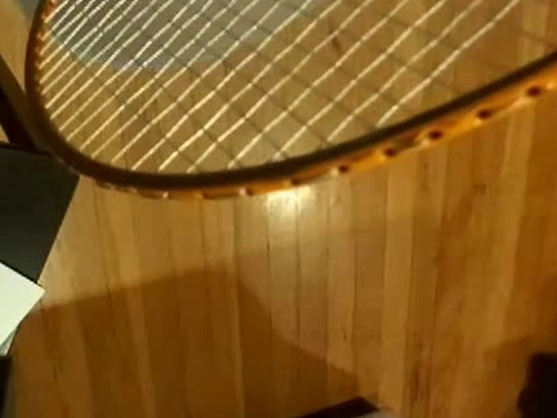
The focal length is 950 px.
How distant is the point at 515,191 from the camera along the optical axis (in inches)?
79.32

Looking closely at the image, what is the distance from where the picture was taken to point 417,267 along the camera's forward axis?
6.522 ft

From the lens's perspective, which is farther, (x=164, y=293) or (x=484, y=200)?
(x=484, y=200)

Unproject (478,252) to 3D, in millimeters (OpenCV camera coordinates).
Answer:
(398, 92, 2044)

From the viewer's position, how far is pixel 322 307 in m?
1.921

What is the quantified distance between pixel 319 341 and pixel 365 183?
345 millimetres

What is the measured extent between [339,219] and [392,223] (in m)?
0.120

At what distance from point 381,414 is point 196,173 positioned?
188.6 centimetres

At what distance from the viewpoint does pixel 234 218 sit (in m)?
1.738

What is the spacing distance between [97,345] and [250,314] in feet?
1.018

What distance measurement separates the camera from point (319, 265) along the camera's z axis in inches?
73.63

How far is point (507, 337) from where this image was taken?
219.8 cm

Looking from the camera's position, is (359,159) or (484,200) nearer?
(359,159)

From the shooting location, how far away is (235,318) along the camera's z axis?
72.32 inches

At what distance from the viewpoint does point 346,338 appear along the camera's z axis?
1.988 m

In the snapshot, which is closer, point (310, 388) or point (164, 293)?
point (164, 293)

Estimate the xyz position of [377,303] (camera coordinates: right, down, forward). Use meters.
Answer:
(0.193, 0.194, 1.981)

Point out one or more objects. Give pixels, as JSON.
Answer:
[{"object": "racket", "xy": [297, 22]}]
